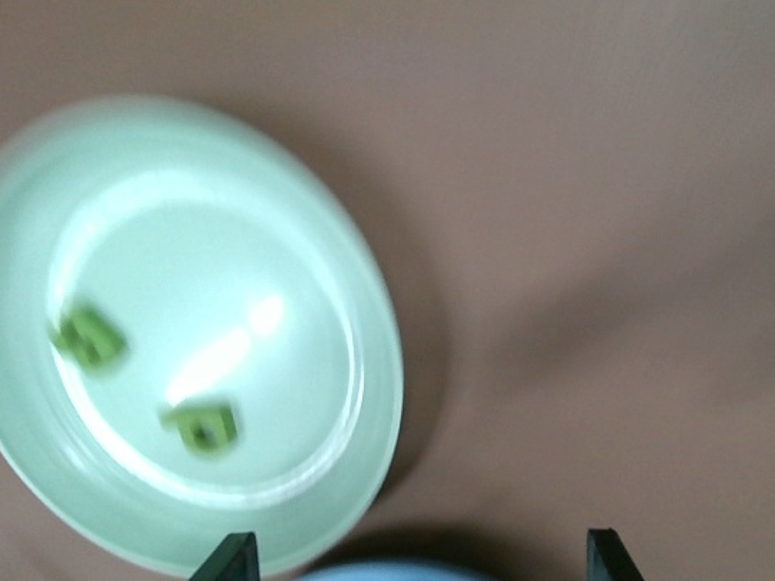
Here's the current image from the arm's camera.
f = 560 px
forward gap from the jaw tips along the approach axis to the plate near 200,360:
7 cm
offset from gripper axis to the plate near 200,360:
10 cm left / 4 cm up
